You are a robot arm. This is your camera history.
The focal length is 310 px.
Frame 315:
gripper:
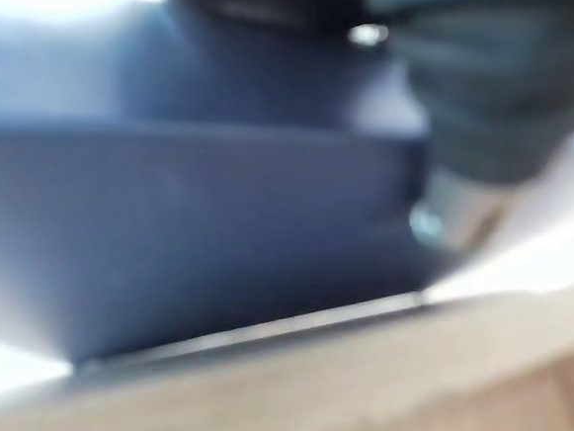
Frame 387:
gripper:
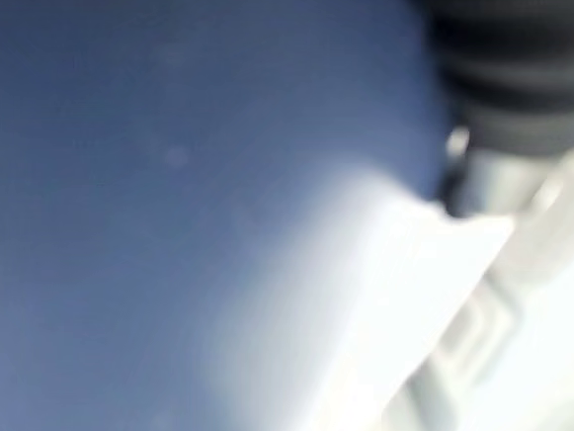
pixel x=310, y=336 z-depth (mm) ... 146
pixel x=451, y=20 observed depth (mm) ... 100
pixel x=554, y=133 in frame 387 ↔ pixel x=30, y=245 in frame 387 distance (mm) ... 172
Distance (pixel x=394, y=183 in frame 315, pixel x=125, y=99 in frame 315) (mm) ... 84
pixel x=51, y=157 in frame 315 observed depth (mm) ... 69
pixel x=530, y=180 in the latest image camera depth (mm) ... 125
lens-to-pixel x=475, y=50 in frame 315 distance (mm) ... 61
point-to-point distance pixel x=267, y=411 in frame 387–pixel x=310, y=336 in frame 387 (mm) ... 42
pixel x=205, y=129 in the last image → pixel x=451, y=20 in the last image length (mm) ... 86
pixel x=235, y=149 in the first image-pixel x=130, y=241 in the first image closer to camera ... pixel x=235, y=149 in the first image
